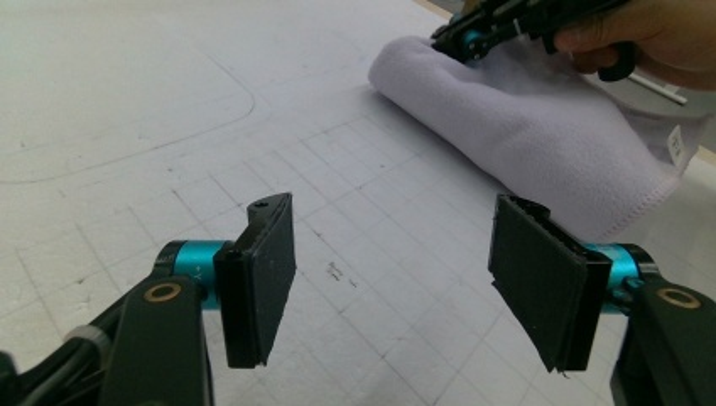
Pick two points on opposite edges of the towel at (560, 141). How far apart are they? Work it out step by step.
True size ≈ 18.8 cm
Opposite edges: (373, 61), (673, 190)
Size in pixels = √((673 − 373)² + (190 − 61)²) = 327 px
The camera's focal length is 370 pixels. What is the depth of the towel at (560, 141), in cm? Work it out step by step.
Depth = focal length × true size / size in pixels = 370 × 18.8 / 327 = 21.3 cm
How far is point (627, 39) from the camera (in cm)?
23.7
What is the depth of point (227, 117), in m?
0.220
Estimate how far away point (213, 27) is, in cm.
29.7
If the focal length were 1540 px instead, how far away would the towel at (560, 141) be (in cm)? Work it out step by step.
Depth = focal length × true size / size in pixels = 1540 × 18.8 / 327 = 88.5 cm
